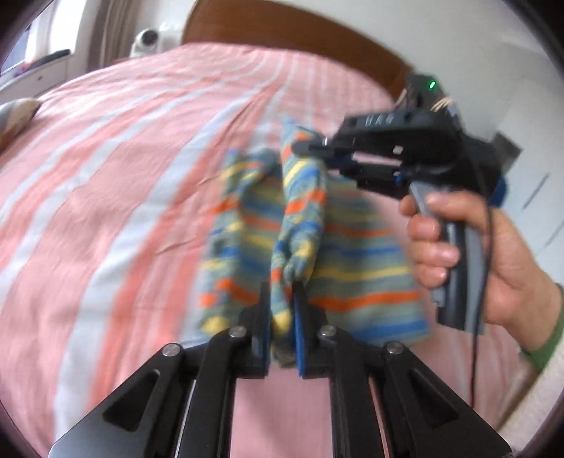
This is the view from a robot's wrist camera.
> Now determine: the surface at column 204, row 356 or the surface at column 111, row 256, which is farther from the camera?
the surface at column 111, row 256
> Now determine: the surface at column 104, row 247 or the surface at column 322, row 354, which is farther from the camera?
the surface at column 104, row 247
> Now determine: the surface at column 327, row 281 or the surface at column 349, row 119, which is farther from the camera?
the surface at column 327, row 281
> If you measured straight from the surface at column 461, row 251 to the surface at column 111, row 256 with a ruler, what would you get?
25 centimetres
> Estimate the true distance between the surface at column 349, row 119 and the surface at column 327, row 281.
12 centimetres
